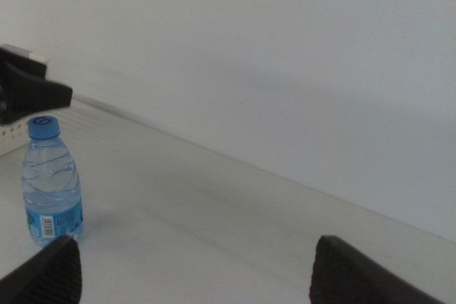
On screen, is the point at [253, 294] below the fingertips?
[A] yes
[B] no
A
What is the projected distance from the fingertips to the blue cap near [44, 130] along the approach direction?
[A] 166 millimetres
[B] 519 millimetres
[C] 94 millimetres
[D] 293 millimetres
D
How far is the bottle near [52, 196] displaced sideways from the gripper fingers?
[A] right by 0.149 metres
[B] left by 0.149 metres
B
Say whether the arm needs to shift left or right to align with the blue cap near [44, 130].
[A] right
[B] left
B
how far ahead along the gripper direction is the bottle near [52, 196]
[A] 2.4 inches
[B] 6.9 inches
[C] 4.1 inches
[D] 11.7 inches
D
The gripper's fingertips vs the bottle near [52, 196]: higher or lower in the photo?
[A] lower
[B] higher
A
